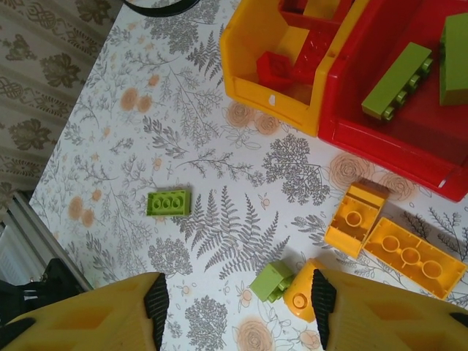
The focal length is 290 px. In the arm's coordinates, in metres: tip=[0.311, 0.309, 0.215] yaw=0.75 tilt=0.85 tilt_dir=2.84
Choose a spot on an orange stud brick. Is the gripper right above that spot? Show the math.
Orange stud brick: pixel (299, 296)
Spot straight below the gripper: (343, 264)
Gap right in the image ≈ -0.033 m
Gap up in the image ≈ -0.025 m
Image right, in the arm's axes = (cos(yaw), sin(yaw)) = (cos(0.75), sin(0.75)) = (0.732, 0.682)
Image up, in the arm's axes = (-sin(yaw), cos(yaw)) = (-0.682, 0.732)
Move = gap right · image right + gap up · image up = -0.033 · (0.732, 0.682) + (-0.025) · (-0.682, 0.732) = (-0.007, -0.041) m
New position = tip + move = (0.311, 0.309) + (-0.007, -0.041) = (0.304, 0.268) m
Distance to move = √((-0.007)² + (-0.041)²) = 0.042 m
Lined up (within 0.02 m)? 0.042 ≥ 0.02, so no
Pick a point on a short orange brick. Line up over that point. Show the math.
Short orange brick: pixel (356, 218)
Spot straight below the gripper: (343, 264)
Gap right in the image ≈ 0.018 m
Gap up in the image ≈ 0.039 m
Image right, in the arm's axes = (cos(yaw), sin(yaw)) = (cos(0.75), sin(0.75)) = (0.732, 0.682)
Image up, in the arm's axes = (-sin(yaw), cos(yaw)) = (-0.682, 0.732)
Move = gap right · image right + gap up · image up = 0.018 · (0.732, 0.682) + 0.039 · (-0.682, 0.732) = (-0.013, 0.041) m
New position = tip + move = (0.311, 0.309) + (-0.013, 0.041) = (0.298, 0.350) m
Distance to move = √((-0.013)² + 0.041²) = 0.043 m
Lined up before moving (within 0.02 m)? 0.043 ≥ 0.02, so no
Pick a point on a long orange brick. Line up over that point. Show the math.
Long orange brick: pixel (411, 258)
Spot straight below the gripper: (343, 264)
Gap right in the image ≈ 0.055 m
Gap up in the image ≈ 0.005 m
Image right, in the arm's axes = (cos(yaw), sin(yaw)) = (cos(0.75), sin(0.75)) = (0.732, 0.682)
Image up, in the arm's axes = (-sin(yaw), cos(yaw)) = (-0.682, 0.732)
Move = gap right · image right + gap up · image up = 0.055 · (0.732, 0.682) + 0.005 · (-0.682, 0.732) = (0.037, 0.041) m
New position = tip + move = (0.311, 0.309) + (0.037, 0.041) = (0.348, 0.350) m
Distance to move = √(0.037² + 0.041²) = 0.055 m
Lined up before moving (within 0.02 m)? 0.055 ≥ 0.02, so no
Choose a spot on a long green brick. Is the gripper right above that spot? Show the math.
Long green brick: pixel (398, 80)
Spot straight below the gripper: (343, 264)
Gap right in the image ≈ 0.067 m
Gap up in the image ≈ 0.148 m
Image right, in the arm's axes = (cos(yaw), sin(yaw)) = (cos(0.75), sin(0.75)) = (0.732, 0.682)
Image up, in the arm's axes = (-sin(yaw), cos(yaw)) = (-0.682, 0.732)
Move = gap right · image right + gap up · image up = 0.067 · (0.732, 0.682) + 0.148 · (-0.682, 0.732) = (-0.052, 0.154) m
New position = tip + move = (0.311, 0.309) + (-0.052, 0.154) = (0.259, 0.463) m
Distance to move = √((-0.052)² + 0.154²) = 0.163 m
Lined up (within 0.02 m)? 0.163 ≥ 0.02, so no
